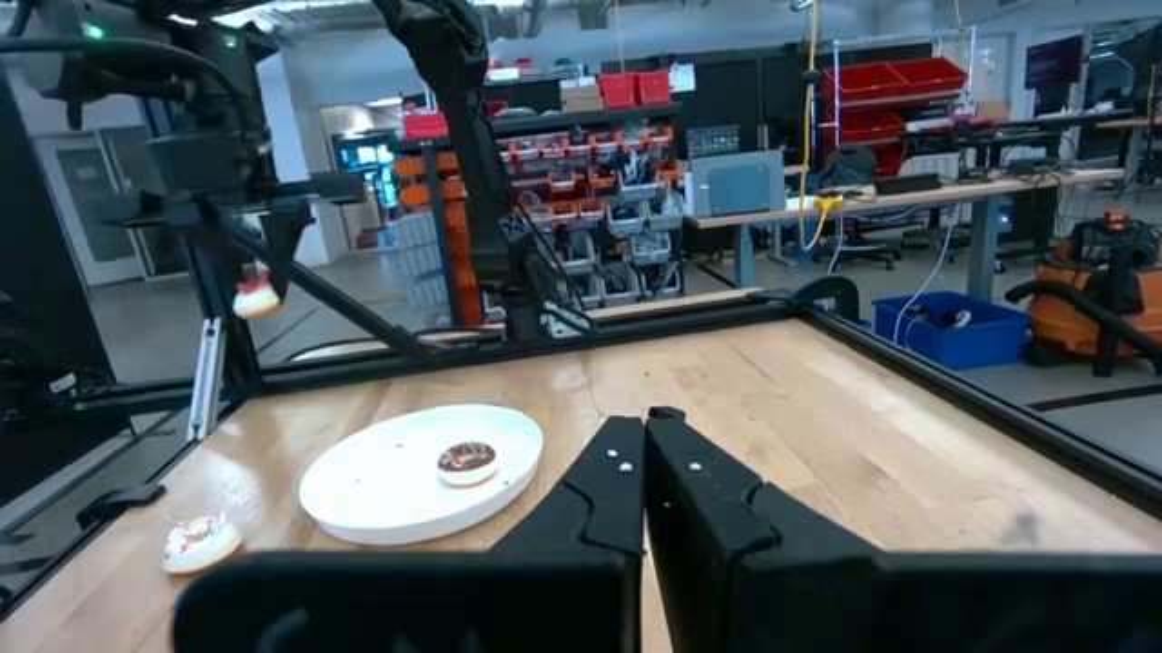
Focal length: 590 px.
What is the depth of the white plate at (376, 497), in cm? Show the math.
Actual size ≈ 18.3 cm
Edges: (300, 503), (541, 449)
Size in the image = √((541 − 300)² + (503 − 449)²) = 247 px
Distance from the camera = focal length × actual size / size in the image = 590 × 18.3 / 247 = 43.7 cm
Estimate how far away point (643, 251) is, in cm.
212.3
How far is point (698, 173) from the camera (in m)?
2.089
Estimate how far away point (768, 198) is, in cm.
210.7
